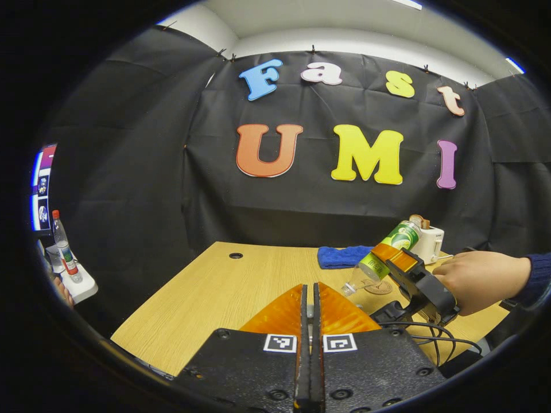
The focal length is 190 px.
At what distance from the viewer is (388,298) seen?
345mm

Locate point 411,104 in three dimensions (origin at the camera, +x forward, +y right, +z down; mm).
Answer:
(647, 710, -666)

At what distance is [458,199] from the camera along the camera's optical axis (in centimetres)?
57.6

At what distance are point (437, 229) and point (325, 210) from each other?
1.596 ft

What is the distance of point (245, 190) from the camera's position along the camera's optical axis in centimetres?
80.2

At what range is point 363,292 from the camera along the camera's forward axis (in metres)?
0.396

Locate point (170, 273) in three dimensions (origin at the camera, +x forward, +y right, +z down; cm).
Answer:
(71.0, -51.0, 34.3)

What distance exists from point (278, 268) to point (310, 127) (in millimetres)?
697

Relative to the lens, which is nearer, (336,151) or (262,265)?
(262,265)

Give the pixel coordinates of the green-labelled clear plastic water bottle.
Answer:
[403,235]

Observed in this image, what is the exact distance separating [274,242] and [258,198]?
0.765 ft

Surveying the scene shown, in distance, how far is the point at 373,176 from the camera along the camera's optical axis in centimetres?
71.0

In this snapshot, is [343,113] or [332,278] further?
[343,113]

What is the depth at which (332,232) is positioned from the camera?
0.749 m

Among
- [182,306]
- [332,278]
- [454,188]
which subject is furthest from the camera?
[454,188]

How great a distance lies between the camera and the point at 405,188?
67.6 cm

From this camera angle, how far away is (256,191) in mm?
795

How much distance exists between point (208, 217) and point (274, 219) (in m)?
0.326
